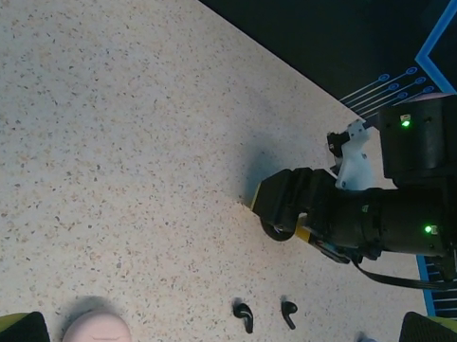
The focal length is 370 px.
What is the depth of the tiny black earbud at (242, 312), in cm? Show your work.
Real size ≈ 2.8 cm
Opposite edges: (236, 304), (253, 326)
Size in pixels = √((253 - 236)² + (326 - 304)²) = 28 px
Distance from the camera = focal length · real size / size in pixels = 370 · 2.8 / 28 = 37.0 cm
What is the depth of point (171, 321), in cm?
31.8
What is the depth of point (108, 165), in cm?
31.8
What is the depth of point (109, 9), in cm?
36.6
